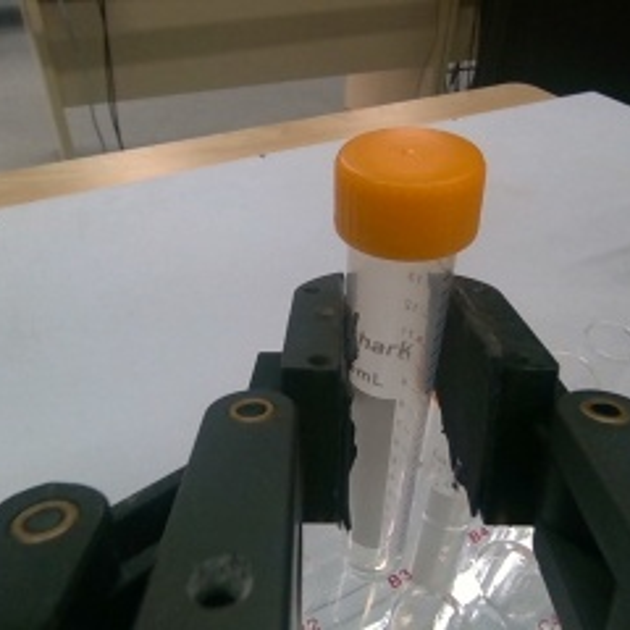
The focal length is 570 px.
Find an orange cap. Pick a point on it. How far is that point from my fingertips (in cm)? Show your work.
Where the fingertips would meet: pixel (383, 324), depth ≈ 11.2 cm
Orange cap: pixel (408, 190), depth ≈ 6.8 cm
Forward = object depth - fingertip depth = 6.8 - 11.2 = -4.4 cm
Right of the fingertips ≈ -0.1 cm
Down from the fingertips ≈ -1.7 cm
Distance = √(forward² + right² + down²) = √((-4.4)² + (-0.1)² + (-1.7)²) = 4.7 cm
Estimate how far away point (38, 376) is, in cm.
27.0
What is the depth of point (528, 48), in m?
1.410
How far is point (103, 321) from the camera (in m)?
0.303
